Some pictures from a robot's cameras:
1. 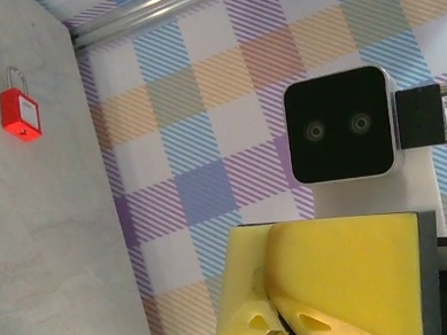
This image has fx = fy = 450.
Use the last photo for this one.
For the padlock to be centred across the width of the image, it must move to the right.
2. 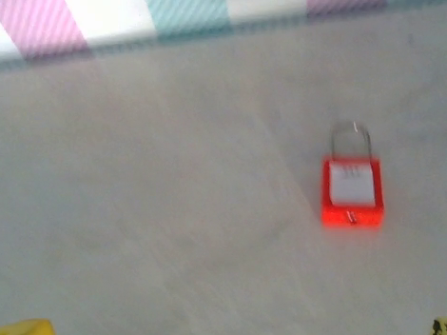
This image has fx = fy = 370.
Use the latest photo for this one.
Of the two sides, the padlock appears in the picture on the right.
